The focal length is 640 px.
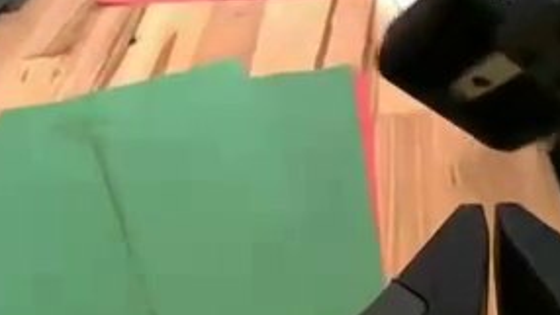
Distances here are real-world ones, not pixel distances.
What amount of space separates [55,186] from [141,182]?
0.05 m

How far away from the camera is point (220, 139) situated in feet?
1.33

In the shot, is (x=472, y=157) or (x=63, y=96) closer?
(x=472, y=157)

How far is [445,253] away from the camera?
8.2 centimetres

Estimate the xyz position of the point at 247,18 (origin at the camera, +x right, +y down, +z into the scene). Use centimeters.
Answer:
(-2.3, -10.9, 50.8)

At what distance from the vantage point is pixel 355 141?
383 millimetres

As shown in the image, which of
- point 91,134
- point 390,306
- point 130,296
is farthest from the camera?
point 91,134

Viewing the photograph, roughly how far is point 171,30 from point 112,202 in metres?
0.18

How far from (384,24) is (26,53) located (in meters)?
0.27

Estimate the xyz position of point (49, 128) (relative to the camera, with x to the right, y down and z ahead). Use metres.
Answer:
(-0.142, -0.019, 0.442)

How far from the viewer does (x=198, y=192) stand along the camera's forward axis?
0.38 meters

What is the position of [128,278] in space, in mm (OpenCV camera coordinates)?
(-72, 60, 338)

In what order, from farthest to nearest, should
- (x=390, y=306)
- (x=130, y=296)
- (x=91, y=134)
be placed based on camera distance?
(x=91, y=134)
(x=130, y=296)
(x=390, y=306)

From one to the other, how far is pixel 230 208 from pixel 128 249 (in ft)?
0.18

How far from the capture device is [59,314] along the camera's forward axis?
331mm

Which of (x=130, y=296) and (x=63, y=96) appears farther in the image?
(x=63, y=96)

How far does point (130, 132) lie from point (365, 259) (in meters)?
0.18

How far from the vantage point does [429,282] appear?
0.07 meters

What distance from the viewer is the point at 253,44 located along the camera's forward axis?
1.576 ft

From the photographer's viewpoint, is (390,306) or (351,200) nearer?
(390,306)

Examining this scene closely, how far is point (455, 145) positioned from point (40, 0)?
0.39m

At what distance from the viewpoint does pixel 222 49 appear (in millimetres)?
480

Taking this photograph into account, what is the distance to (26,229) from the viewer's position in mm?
376
